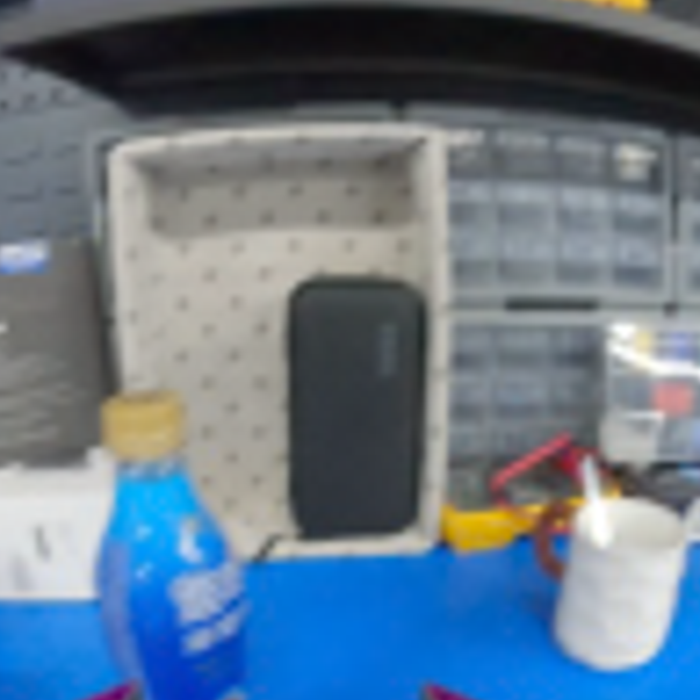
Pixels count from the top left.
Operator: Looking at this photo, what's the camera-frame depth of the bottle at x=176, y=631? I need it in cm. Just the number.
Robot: 20.7
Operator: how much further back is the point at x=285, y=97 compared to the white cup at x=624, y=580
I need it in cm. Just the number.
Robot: 26.6
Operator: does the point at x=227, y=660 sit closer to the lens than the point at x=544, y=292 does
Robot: yep
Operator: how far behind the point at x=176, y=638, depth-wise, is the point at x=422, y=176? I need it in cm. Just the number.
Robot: 27.1
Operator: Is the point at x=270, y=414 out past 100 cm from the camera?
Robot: nope
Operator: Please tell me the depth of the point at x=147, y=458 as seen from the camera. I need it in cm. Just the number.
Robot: 21.2
